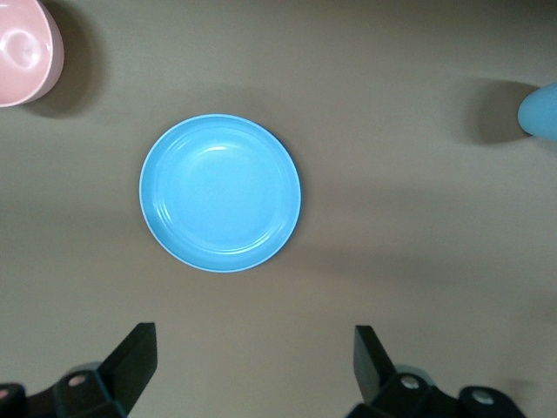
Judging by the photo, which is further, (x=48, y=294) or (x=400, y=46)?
(x=48, y=294)

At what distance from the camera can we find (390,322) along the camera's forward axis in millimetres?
484

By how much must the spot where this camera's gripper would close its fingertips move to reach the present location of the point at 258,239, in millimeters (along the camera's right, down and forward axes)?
(-19, -22, 279)

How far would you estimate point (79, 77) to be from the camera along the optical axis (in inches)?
15.92

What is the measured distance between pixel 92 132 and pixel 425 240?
0.455 meters

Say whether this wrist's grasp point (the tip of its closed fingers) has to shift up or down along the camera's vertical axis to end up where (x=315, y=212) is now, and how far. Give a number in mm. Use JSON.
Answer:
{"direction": "up", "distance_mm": 56}

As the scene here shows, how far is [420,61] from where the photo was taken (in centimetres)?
39.9

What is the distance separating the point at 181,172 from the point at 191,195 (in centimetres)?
3.1

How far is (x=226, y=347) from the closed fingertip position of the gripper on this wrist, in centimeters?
36.7

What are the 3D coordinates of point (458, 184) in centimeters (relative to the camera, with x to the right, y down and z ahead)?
(23.0, -3.4, 43.5)

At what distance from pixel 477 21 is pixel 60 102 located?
50.9 centimetres

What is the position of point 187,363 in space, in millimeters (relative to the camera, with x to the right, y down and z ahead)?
(-140, 230, 502)

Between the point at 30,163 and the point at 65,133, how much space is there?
6.3 centimetres

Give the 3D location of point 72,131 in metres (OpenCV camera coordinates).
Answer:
(-0.262, -0.100, 0.420)

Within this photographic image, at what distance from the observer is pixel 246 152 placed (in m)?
0.421

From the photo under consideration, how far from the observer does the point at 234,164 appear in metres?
0.425

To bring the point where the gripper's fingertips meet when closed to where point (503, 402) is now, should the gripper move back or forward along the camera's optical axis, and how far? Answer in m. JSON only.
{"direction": "back", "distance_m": 0.070}

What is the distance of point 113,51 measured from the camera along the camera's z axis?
39.7cm

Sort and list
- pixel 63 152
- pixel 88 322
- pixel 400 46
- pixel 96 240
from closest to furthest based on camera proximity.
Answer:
pixel 400 46
pixel 63 152
pixel 96 240
pixel 88 322

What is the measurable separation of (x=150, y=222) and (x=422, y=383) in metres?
0.387

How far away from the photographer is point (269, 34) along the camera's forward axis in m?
0.392

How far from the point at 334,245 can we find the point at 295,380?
0.732 feet

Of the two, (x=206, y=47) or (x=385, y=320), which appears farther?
(x=385, y=320)

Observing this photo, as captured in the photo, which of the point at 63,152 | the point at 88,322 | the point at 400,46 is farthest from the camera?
the point at 88,322

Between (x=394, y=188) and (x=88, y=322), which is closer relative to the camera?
(x=394, y=188)

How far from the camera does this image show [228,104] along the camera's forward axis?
0.412 m

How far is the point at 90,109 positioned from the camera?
1.357 ft
